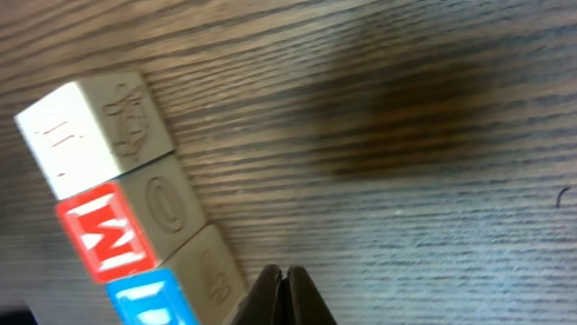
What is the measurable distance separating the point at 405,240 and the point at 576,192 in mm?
47

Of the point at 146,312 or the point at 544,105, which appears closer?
the point at 544,105

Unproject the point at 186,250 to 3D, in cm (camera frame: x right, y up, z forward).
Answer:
(-3.3, -2.9, 12.6)

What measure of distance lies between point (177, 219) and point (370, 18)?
3.44 inches

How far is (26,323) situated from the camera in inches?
5.86

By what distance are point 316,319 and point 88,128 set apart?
84 mm

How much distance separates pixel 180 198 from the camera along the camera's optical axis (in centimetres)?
13.3

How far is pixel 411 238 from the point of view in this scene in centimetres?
11.9

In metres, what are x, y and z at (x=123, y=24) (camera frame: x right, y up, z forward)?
(-0.057, 0.048, 0.129)

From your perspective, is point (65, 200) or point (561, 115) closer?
point (561, 115)

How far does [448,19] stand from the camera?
0.321 feet

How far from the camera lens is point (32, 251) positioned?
0.599 feet

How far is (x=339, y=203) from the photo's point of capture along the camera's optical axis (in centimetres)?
12.3

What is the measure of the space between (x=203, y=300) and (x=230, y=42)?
8.3cm

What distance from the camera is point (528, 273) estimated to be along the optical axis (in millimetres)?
111

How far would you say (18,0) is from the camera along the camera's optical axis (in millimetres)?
141

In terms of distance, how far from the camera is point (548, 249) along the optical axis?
107 mm

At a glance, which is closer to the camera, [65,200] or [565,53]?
[565,53]

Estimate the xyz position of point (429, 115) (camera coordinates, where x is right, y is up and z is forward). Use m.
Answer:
(0.039, 0.013, 0.106)

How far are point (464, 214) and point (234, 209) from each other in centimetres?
7.5

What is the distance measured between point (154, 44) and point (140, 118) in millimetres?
26
